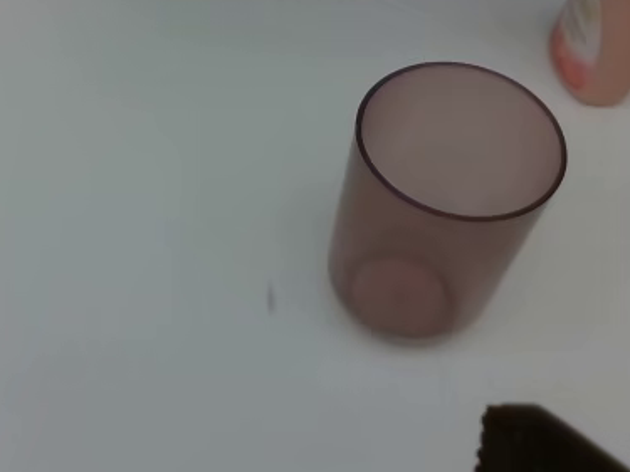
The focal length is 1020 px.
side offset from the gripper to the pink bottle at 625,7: Right: 193 mm.
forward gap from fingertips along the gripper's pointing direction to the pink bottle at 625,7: 327 mm.
